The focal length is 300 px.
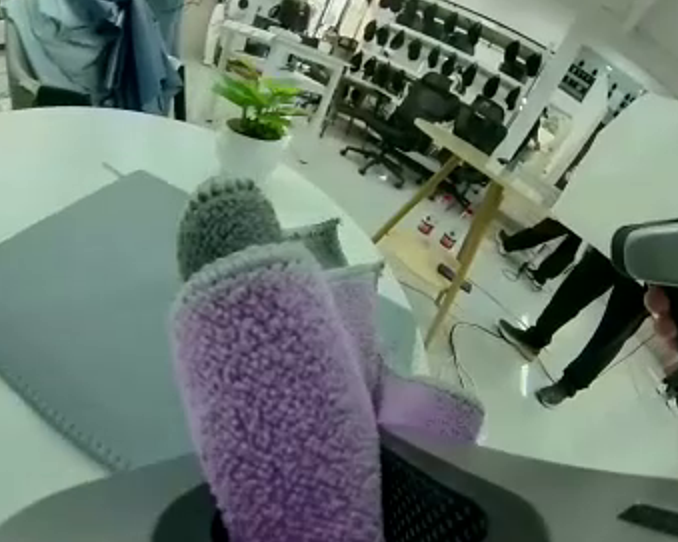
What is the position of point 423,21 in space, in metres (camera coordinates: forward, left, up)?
(2.760, -0.938, 2.780)

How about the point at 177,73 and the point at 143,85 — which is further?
the point at 177,73

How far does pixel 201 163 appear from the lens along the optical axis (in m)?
0.27

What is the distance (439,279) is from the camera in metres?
1.13

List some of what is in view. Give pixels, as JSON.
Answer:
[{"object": "cloth", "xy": [289, 467]}, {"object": "notebook", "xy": [79, 311]}]

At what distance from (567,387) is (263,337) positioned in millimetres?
1805

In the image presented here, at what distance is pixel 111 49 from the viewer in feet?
1.76

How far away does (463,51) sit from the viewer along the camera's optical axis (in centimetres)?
272.5

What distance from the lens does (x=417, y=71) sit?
9.847ft

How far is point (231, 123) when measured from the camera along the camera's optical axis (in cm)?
24.2

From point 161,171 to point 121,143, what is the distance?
67mm

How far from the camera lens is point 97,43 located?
0.51 metres

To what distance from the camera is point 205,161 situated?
0.887 ft

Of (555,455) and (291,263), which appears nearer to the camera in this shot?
(291,263)

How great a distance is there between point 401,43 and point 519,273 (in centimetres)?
278.3

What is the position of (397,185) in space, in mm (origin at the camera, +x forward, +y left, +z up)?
(2741, -540, 803)

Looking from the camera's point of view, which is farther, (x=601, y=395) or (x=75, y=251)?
(x=601, y=395)

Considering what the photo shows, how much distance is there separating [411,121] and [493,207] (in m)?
1.94
